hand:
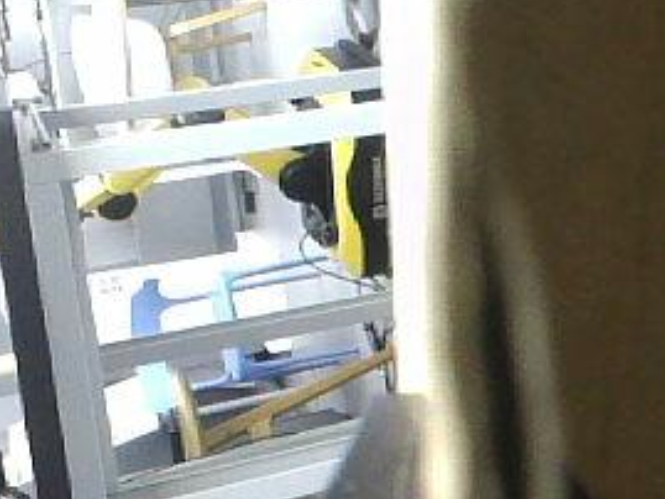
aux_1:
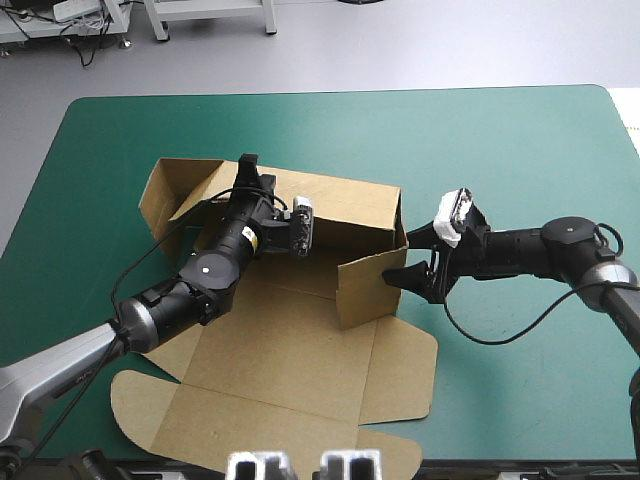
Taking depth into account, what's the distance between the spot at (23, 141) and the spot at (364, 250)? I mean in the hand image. 8.4 feet.
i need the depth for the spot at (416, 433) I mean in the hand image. 0.3 feet.
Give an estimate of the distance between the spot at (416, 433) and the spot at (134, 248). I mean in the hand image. 19.8 feet.
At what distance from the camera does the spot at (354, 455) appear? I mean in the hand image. 0.3 feet.
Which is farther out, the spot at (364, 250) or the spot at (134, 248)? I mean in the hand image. The spot at (134, 248).
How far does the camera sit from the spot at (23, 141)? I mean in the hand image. 7.0 feet.
